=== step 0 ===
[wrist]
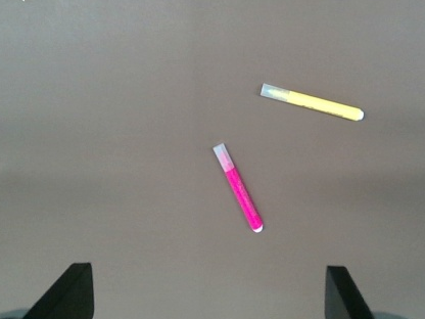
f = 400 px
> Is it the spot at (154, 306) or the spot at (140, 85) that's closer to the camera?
spot at (140, 85)
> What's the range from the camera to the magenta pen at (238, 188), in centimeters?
53.5
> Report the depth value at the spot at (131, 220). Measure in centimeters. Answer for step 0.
57.8
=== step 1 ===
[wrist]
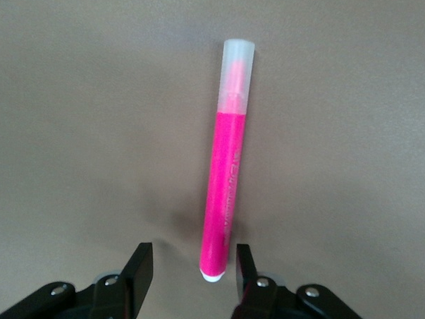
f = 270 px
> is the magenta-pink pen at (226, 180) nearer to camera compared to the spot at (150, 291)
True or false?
True
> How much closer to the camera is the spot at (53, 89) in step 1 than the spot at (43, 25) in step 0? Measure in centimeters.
35.6
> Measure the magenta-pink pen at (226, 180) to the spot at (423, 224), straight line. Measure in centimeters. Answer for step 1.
11.2
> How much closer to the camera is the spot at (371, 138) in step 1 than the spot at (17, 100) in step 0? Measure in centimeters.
40.3
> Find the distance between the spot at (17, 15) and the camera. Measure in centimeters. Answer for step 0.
51.0
